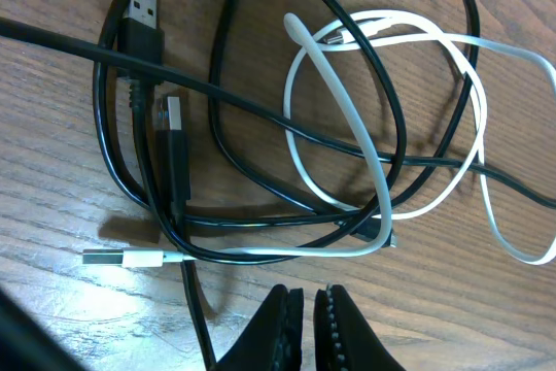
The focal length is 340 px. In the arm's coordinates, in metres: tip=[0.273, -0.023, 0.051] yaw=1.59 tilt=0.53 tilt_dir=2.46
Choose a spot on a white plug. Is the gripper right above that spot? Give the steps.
White plug: pixel (107, 257)
Spot straight below the gripper: (261, 254)
Offset right in the image ≈ -0.061 m
Offset up in the image ≈ 0.003 m
Image right, in the arm's axes = (cos(yaw), sin(yaw)) = (cos(1.59), sin(1.59)) = (-0.019, 1.000)
Image up, in the arm's axes = (-sin(yaw), cos(yaw)) = (-1.000, -0.019)
Move = offset right * image right + offset up * image up = -0.061 * (-0.019, 1.000) + 0.003 * (-1.000, -0.019) = (-0.002, -0.061) m
New position = tip + move = (0.273, -0.023) + (-0.002, -0.061) = (0.271, -0.084) m
Length of the move = sqrt((-0.002)^2 + (-0.061)^2) = 0.061 m
Lined up (within 0.02 m)? 0.061 >= 0.02, so no
